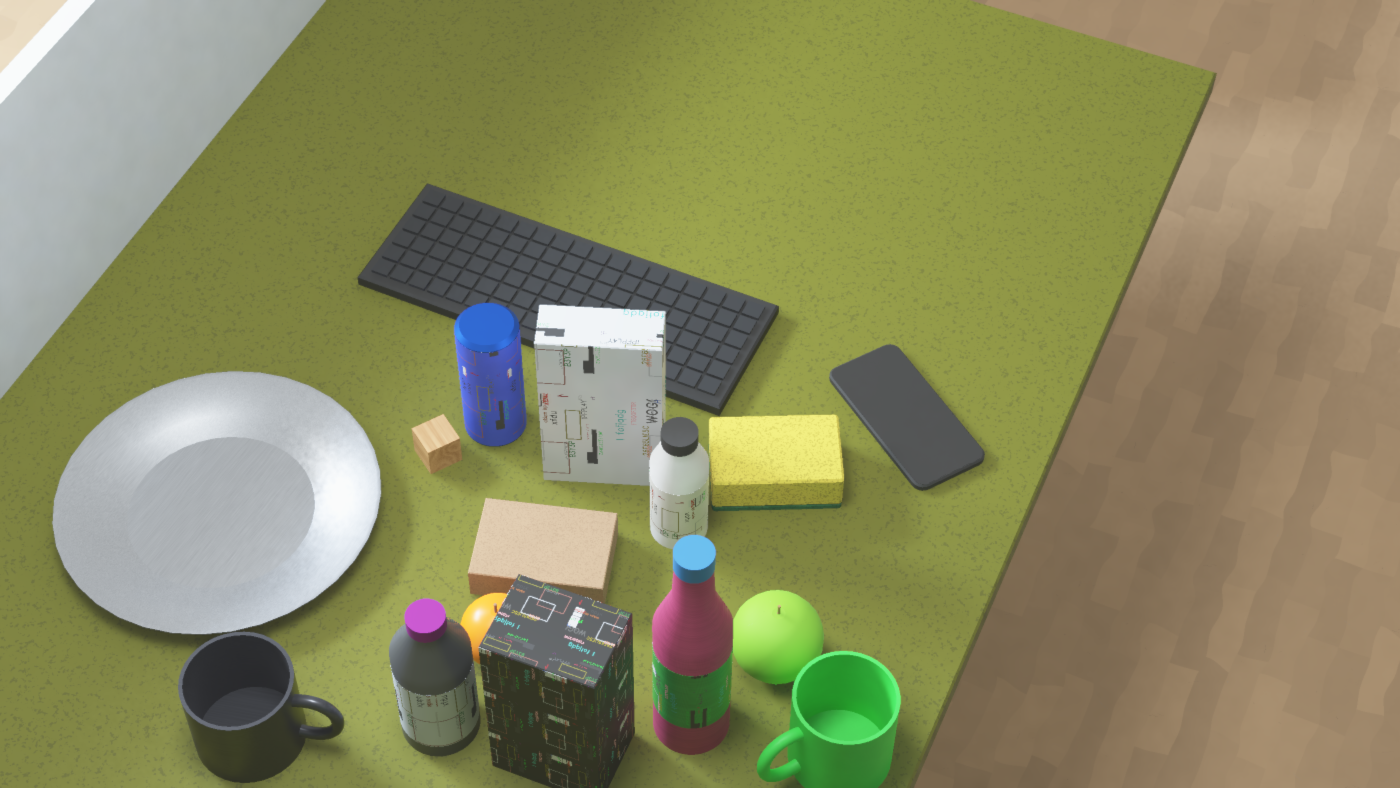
> The mug at (x=842, y=713) or point (x=370, y=29), which one's closer?
The mug at (x=842, y=713)
> how far away is the bottle at (x=678, y=483) from the camera in this shot
Approximately 5.9 feet
> camera to point (x=697, y=765) longer than camera to point (x=1202, y=416)?
Nope
> Going by depth from the camera, is point (x=1197, y=435) the nearer one relative to point (x=228, y=377)?
Nope
> What's the z-distance of point (x=294, y=540) from the camera?
Approximately 6.1 feet
